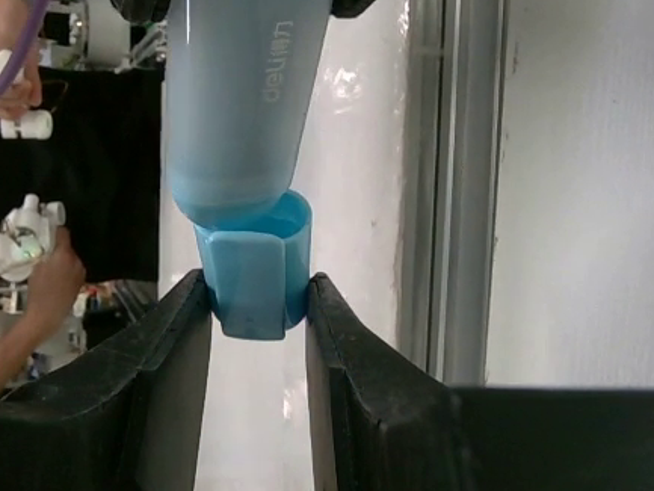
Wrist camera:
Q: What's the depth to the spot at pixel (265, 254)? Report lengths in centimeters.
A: The spot at pixel (265, 254) sits about 12.6 cm away.
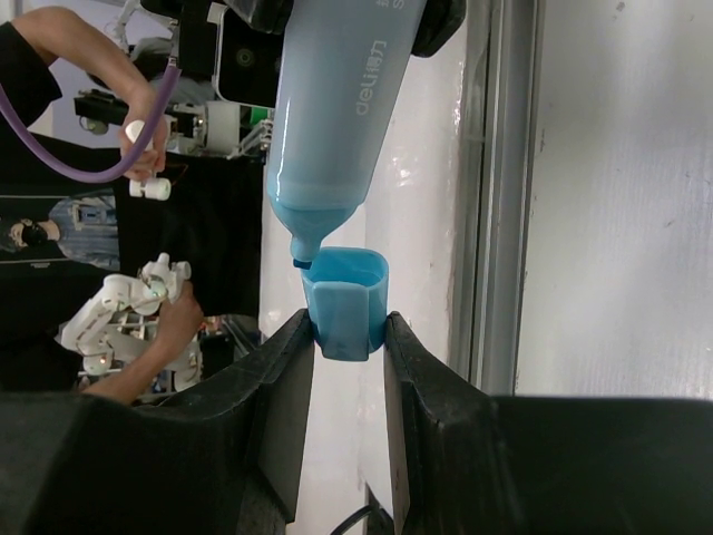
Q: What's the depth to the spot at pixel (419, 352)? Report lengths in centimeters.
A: The spot at pixel (419, 352) sits about 10.4 cm away.
